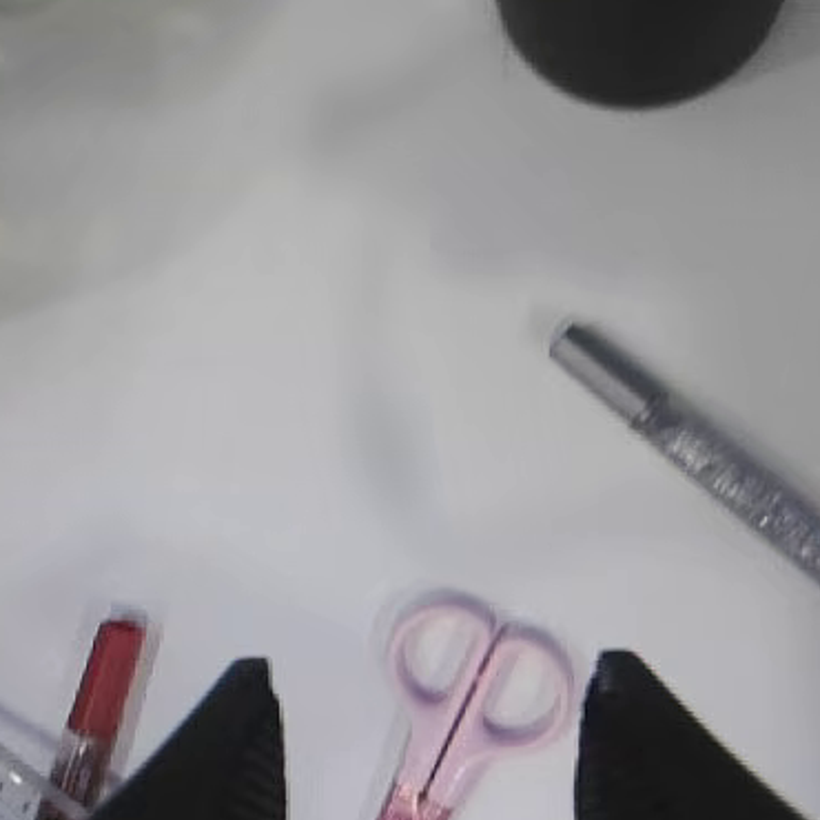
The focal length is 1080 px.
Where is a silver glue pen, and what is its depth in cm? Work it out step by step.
Location: (745, 497)
Edge pixels: (733, 513), (772, 467)
Size in the image = √((772 − 733)² + (513 − 467)²) = 60 px
Real size ≈ 1.6 cm
Depth = focal length × real size ÷ size in the image = 1080 × 1.6 ÷ 60 = 28.8 cm
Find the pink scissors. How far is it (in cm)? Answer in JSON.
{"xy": [442, 798], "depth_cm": 30.9}
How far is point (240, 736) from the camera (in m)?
0.096
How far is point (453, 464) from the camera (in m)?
0.309
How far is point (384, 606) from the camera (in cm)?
31.3
